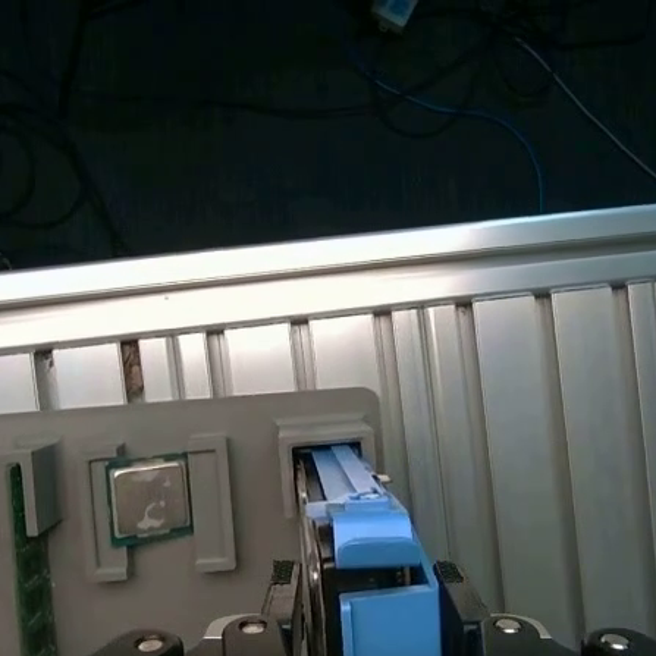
The width across the processor chip works out to 1.3 inches.
As far as I can tell, the processor chip is 10.1 inches from the camera.
